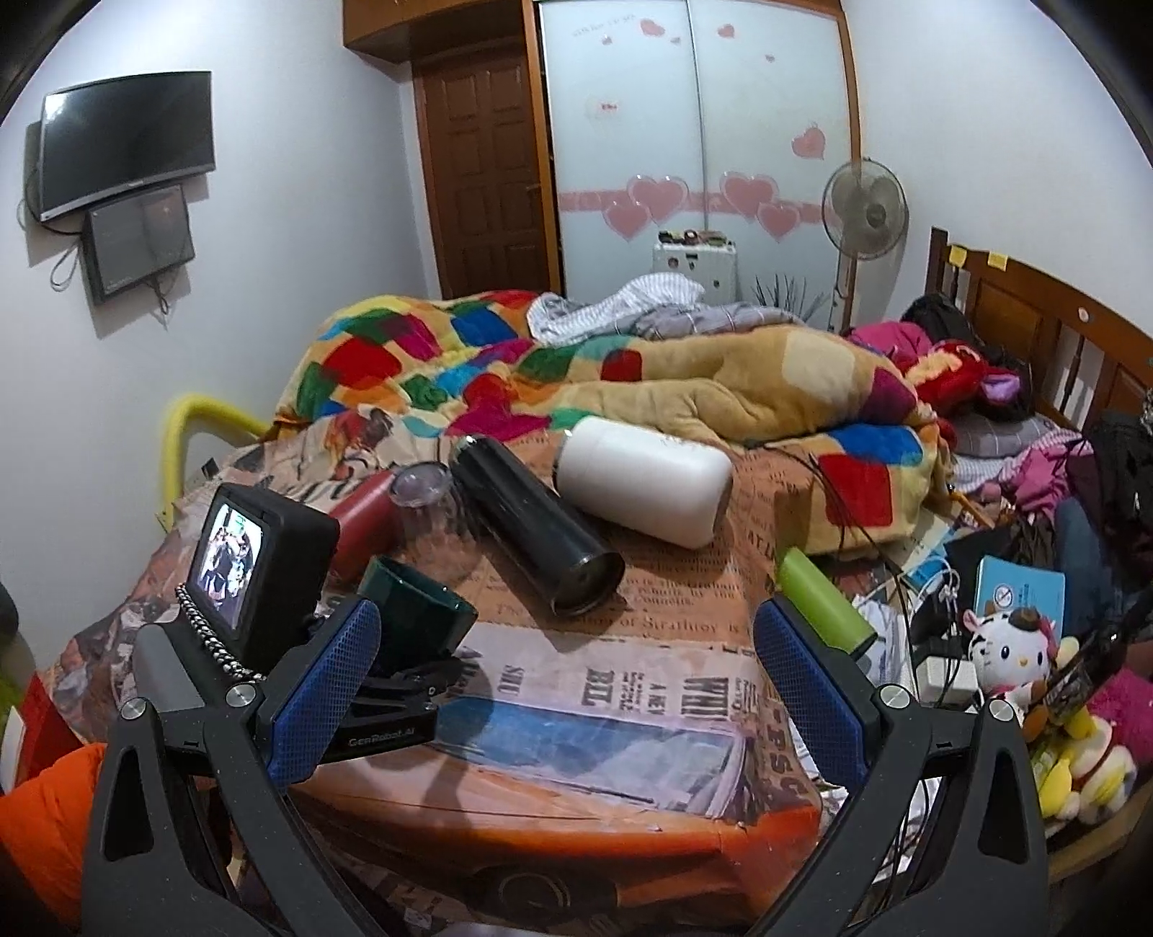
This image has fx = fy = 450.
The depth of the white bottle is 32.4 cm.
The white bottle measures 7.9 cm across.
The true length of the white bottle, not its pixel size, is 14.1 cm.
